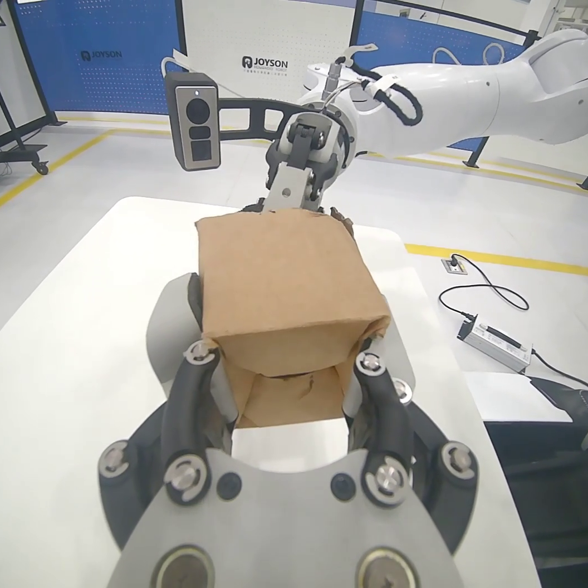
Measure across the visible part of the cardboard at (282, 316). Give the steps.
Real size ≈ 6.8 cm
Opposite edges: (202, 322), (388, 309)
Apparent size = √((388 − 202)² + (322 − 309)²) = 186 px
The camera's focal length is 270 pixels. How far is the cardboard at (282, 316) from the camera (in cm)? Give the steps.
Depth = focal length × real size / apparent size = 270 × 6.8 / 186 = 9.9 cm
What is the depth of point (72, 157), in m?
2.088
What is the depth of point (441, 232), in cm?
182.7
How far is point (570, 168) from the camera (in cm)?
288.9
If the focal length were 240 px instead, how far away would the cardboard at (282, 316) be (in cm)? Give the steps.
Depth = focal length × real size / apparent size = 240 × 6.8 / 186 = 8.8 cm
